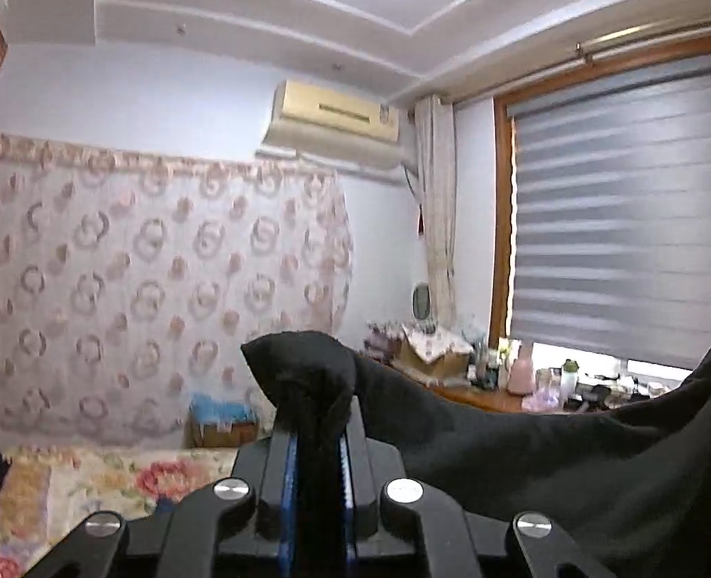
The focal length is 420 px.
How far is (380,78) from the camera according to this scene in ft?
8.103

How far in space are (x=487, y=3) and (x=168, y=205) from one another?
191.9cm

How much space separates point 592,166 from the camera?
1839 millimetres

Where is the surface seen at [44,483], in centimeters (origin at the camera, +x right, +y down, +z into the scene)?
(-95.6, 60.7, 94.3)

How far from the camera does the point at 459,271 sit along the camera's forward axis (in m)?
2.545

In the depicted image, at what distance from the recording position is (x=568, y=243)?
6.472 ft

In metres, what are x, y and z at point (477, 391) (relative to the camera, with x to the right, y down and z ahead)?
(0.606, 0.500, 1.978)

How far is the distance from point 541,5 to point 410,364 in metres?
2.009

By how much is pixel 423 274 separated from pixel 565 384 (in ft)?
4.179

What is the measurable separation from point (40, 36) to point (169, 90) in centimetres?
87.9

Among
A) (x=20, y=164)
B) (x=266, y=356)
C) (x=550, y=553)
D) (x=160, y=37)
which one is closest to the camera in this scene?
(x=550, y=553)

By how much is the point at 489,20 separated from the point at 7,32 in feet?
8.473

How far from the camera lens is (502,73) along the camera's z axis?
7.018 feet

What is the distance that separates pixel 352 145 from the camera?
7.878ft

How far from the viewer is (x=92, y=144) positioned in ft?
5.850

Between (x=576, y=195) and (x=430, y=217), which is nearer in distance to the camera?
(x=576, y=195)

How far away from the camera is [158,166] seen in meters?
1.974

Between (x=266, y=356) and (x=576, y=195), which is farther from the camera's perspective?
(x=576, y=195)

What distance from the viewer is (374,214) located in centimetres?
269.6

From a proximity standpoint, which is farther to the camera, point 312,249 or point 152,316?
point 312,249

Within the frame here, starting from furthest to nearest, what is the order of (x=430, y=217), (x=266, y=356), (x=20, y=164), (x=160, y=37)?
(x=430, y=217), (x=160, y=37), (x=20, y=164), (x=266, y=356)

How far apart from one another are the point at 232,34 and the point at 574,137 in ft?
6.267

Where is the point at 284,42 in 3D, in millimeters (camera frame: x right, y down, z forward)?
(-370, -1386, 2059)
